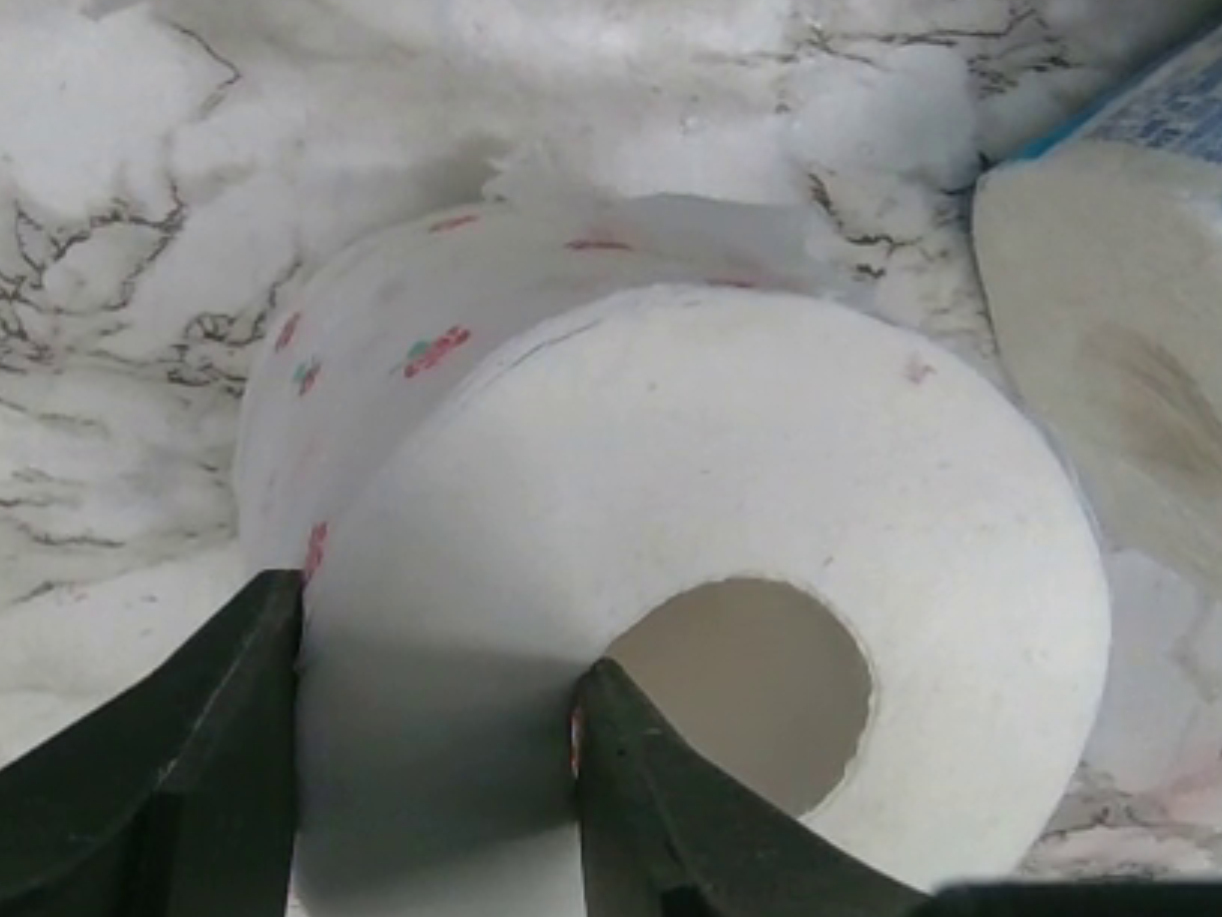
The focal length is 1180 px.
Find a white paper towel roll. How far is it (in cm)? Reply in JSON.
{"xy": [546, 445], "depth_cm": 12.5}
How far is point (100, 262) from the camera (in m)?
0.22
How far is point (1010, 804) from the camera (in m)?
0.16
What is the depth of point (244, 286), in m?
0.23
